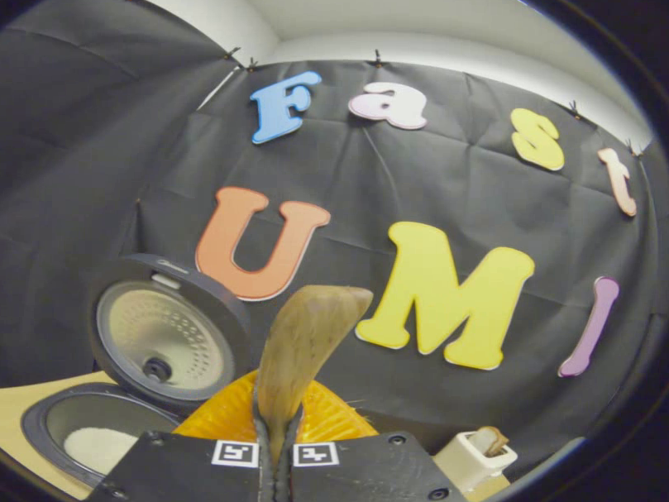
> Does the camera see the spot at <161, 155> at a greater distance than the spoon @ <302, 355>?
Yes.
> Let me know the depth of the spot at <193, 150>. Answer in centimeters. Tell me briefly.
The spot at <193, 150> appears at a camera distance of 79.3 cm.
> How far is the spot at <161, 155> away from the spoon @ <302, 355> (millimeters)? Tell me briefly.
The real-world distance between the spot at <161, 155> and the spoon @ <302, 355> is approximately 997 mm.
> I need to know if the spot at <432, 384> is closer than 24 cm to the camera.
No.
